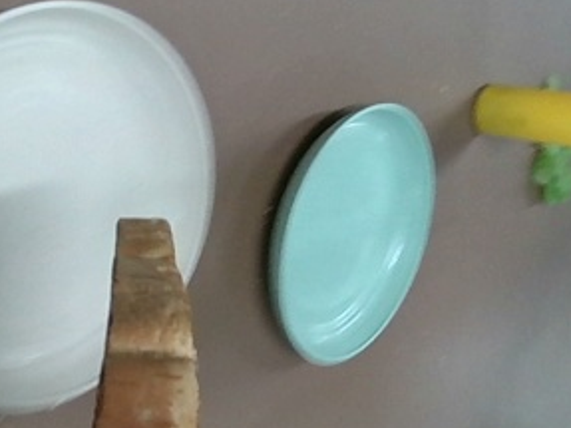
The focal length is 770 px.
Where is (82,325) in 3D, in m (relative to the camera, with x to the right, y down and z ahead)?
(-0.108, 0.059, 0.400)

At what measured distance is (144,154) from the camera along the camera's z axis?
1.355 ft

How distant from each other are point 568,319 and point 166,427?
45.68 inches

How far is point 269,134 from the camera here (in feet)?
1.70

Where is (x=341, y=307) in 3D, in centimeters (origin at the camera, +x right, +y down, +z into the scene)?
(4.3, 7.6, 63.2)

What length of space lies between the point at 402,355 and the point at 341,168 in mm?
260

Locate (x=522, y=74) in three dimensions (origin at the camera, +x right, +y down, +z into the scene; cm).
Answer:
(24.1, -14.3, 83.6)

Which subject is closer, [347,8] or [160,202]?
[160,202]

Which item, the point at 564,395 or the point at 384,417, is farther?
the point at 564,395

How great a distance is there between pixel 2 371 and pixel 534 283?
31.86 inches

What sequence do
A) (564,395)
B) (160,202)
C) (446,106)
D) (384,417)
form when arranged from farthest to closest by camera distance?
1. (564,395)
2. (384,417)
3. (446,106)
4. (160,202)

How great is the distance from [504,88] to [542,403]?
2.033 ft

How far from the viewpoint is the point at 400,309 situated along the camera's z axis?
739 millimetres

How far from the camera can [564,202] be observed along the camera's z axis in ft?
3.42

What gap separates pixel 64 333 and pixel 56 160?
9.2 cm

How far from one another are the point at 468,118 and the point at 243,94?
0.33 m

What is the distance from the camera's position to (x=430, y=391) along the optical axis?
84.3 centimetres

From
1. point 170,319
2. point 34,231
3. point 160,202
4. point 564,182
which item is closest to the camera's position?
point 170,319

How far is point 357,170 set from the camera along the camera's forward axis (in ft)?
1.99

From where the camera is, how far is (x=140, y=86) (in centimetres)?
39.8

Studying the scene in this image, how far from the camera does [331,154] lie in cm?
56.7

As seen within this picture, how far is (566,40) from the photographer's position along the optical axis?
91.2cm

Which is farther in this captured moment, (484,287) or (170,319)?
(484,287)
